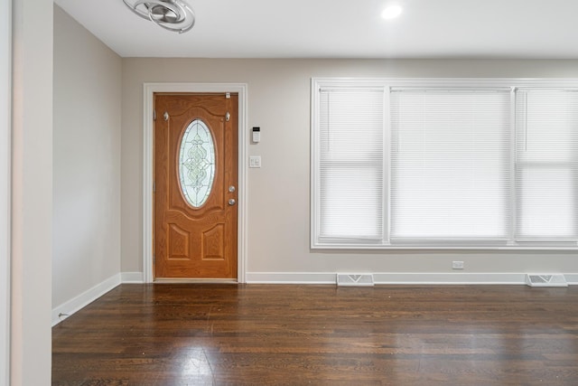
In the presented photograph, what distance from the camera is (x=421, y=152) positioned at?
138 inches

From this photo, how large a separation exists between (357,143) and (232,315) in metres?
2.15

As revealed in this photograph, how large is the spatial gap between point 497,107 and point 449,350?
8.90ft

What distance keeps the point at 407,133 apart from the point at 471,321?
194 centimetres

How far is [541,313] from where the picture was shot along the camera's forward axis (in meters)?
2.72

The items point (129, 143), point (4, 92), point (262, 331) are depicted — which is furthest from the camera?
point (129, 143)

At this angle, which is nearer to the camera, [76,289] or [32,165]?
[32,165]

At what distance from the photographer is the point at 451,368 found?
1.89 meters

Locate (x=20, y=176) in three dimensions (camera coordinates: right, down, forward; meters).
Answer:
(-0.94, -0.06, 1.13)

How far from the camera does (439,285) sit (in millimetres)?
3482

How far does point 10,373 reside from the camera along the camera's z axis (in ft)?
3.72

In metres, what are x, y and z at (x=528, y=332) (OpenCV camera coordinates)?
(1.76, 1.02, 2.36)

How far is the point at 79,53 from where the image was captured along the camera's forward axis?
9.11ft

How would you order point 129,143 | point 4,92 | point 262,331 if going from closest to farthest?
point 4,92 → point 262,331 → point 129,143

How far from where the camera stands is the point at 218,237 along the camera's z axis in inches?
140

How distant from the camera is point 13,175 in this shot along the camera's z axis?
3.68ft

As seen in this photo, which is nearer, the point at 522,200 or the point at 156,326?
the point at 156,326

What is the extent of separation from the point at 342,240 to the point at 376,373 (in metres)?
1.78

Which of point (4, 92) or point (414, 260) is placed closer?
point (4, 92)

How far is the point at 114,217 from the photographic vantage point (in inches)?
133

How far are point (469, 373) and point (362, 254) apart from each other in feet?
5.77

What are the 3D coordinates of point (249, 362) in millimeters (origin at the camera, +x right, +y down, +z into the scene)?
(-237, 1023, 1934)

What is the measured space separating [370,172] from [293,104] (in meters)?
1.13
